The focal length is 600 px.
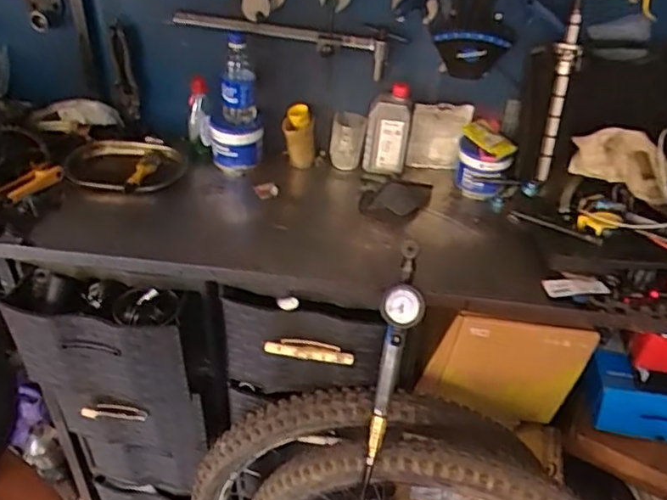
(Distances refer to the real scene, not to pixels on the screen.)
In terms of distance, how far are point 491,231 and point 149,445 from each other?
0.78 meters

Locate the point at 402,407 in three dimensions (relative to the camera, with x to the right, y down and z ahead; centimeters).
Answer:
(11.0, 24.8, 95.6)

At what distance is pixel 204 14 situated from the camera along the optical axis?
105.0 cm

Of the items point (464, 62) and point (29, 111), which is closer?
point (464, 62)

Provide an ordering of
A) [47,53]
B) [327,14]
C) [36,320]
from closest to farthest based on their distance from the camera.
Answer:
[36,320]
[327,14]
[47,53]

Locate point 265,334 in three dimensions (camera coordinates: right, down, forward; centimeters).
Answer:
(-10.9, 13.4, 96.2)

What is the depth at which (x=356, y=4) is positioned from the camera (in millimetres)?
1027

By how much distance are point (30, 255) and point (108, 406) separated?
31.5 centimetres

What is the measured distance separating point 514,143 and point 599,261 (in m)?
0.31

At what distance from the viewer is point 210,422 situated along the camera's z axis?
3.737ft

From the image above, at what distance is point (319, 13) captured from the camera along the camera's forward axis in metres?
1.05

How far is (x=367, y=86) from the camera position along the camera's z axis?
110.7cm

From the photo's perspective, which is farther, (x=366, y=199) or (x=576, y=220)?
(x=366, y=199)

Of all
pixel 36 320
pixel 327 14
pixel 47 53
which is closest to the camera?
pixel 36 320

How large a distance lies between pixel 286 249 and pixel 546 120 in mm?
507

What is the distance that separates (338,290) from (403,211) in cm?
25.4

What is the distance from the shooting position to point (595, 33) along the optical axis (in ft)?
3.41

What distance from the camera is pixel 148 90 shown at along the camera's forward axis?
116.4 centimetres

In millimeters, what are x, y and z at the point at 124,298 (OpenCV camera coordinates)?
(-336, 78, 974)

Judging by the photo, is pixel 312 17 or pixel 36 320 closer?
pixel 36 320

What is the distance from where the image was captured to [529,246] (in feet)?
3.29

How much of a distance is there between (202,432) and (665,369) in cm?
83.5

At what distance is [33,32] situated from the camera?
44.43 inches
